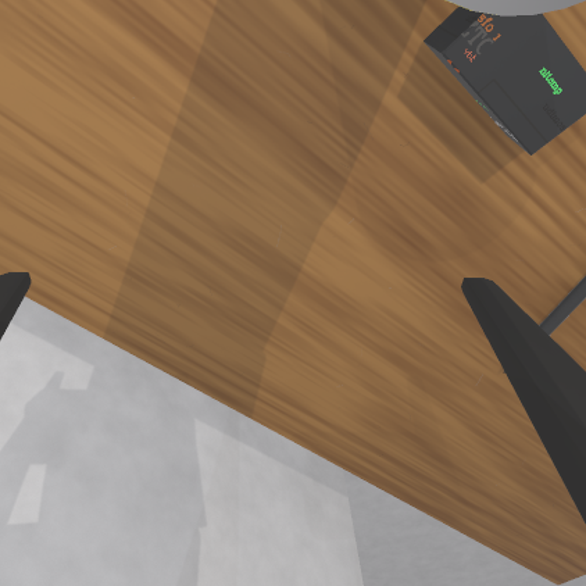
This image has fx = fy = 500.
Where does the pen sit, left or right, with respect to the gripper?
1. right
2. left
1
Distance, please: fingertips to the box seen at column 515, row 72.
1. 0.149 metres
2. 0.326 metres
1
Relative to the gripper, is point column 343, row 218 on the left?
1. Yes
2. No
2
